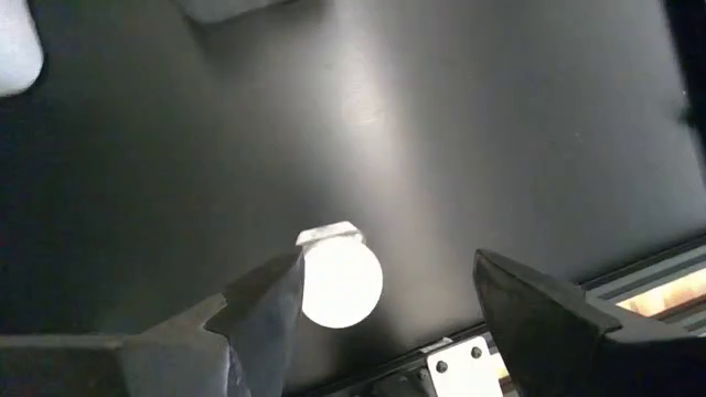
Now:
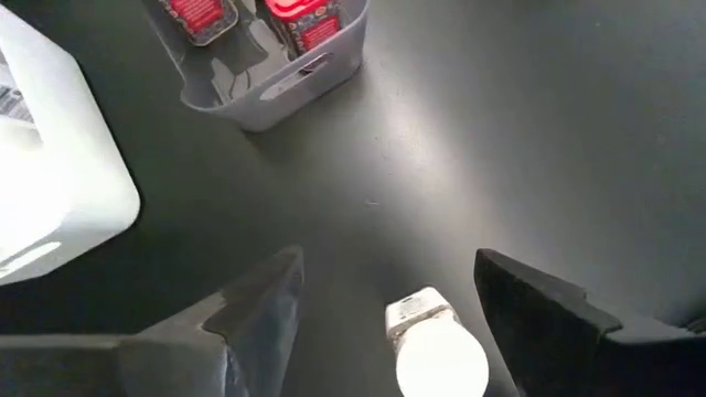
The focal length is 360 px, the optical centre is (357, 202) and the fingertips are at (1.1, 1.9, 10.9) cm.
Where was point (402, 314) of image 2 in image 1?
[313, 235]
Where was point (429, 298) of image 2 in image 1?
[343, 227]
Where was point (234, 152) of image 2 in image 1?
[171, 41]
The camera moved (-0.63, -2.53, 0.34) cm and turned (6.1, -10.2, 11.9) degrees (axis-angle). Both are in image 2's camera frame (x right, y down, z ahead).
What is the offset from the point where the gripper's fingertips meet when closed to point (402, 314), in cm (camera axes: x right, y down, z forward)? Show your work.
In image 1: (313, 235)
Lens distortion: small
Corrected for the turn = (313, 235) rotated by (-6.1, 10.2, -11.9) degrees = (389, 276)
Disparity in y = 276 − 314 = -38 px
Pixels from centre = 276 − 202 = 74 px
Depth = (focal length × move down − pixels from centre × move ahead) ÷ disparity = (360 × (-2.53) − 74 × 0.34) ÷ (-38) = (-910.8 − 25.16) ÷ (-38) = -935.96 ÷ (-38) = 24.6 cm
Right of the camera = (x − centre x) × depth ÷ focal length = (402 − 357) × 24.6 ÷ 360 = 3.1 cm
Down from the camera = (y − centre y) × depth ÷ focal length = (314 − 202) × 24.6 ÷ 360 = 7.7 cm
From the fingertips = (right, down, depth) − fingertips = (3.1, 7.7, 24.6) − (1.1, 1.9, 10.9) = (2.0, 5.8, 13.7) cm
Between the fingers? no
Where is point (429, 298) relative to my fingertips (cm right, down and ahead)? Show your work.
In image 1: (343, 227)
Lens distortion: small
Corrected for the turn = (343, 227) rotated by (-6.1, 10.2, -11.9) degrees = (417, 262)
Disparity in y = 262 − 298 = -36 px
Pixels from centre = 262 − 202 = 60 px
Depth = (focal length × move down − pixels from centre × move ahead) ÷ disparity = (360 × (-2.53) − 60 × 0.34) ÷ (-36) = (-910.8 − 20.4) ÷ (-36) = -931.2 ÷ (-36) = 25.9 cm
Right of the camera = (x − centre x) × depth ÷ focal length = (429 − 357) × 25.9 ÷ 360 = 5.2 cm
Down from the camera = (y − centre y) × depth ÷ focal length = (298 − 202) × 25.9 ÷ 360 = 6.9 cm
From the fingertips = (right, down, depth) − fingertips = (5.2, 6.9, 25.9) − (1.1, 1.9, 10.9) = (4.1, 5.0, 15.0) cm
Between the fingers? no
